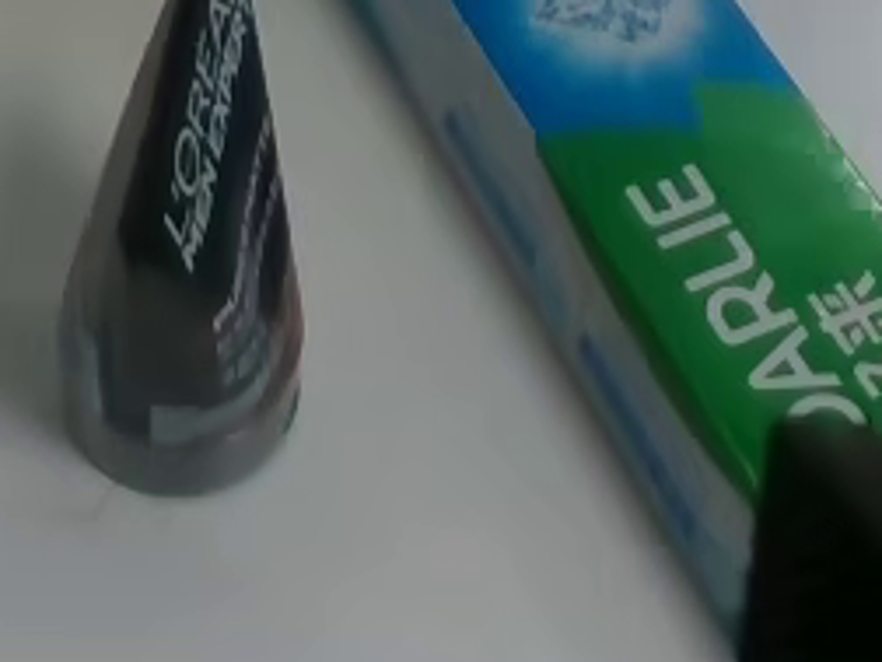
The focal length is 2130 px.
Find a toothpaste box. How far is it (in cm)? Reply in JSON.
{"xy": [726, 278], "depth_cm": 40.7}
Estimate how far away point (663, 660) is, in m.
0.407
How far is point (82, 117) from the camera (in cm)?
47.7
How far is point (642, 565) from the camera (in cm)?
41.8
